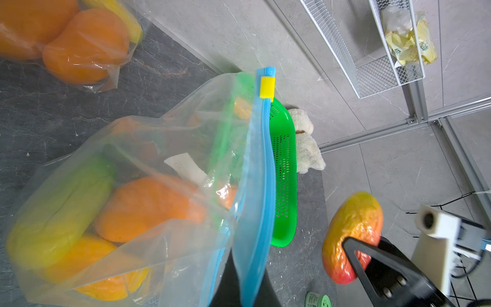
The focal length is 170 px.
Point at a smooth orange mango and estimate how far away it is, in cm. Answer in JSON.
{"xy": [89, 49], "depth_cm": 22.5}
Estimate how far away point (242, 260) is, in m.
0.075
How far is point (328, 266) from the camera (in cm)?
22.4
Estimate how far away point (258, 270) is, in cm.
6.8
